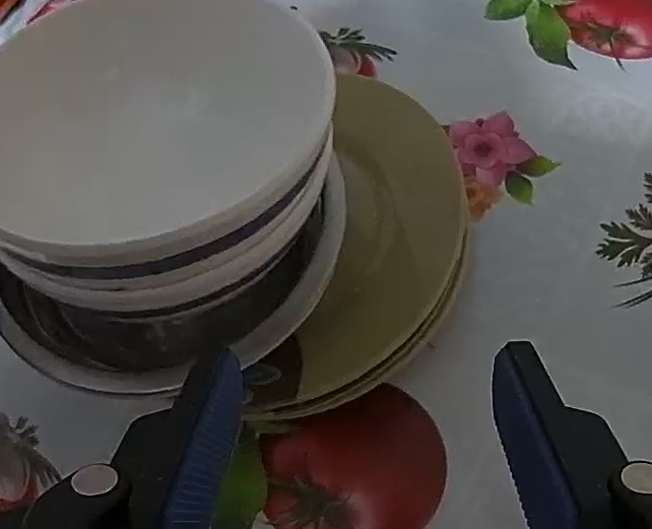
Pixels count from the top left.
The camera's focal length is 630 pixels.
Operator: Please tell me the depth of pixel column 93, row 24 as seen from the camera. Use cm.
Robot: 17.4 centimeters
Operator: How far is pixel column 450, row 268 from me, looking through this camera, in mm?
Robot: 200 millimeters
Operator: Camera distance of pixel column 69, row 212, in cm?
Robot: 14.0 centimeters
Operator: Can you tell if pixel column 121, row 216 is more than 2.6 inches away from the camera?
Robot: Yes
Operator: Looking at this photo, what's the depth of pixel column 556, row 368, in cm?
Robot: 20.7 centimeters
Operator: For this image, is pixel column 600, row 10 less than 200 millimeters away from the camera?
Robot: No
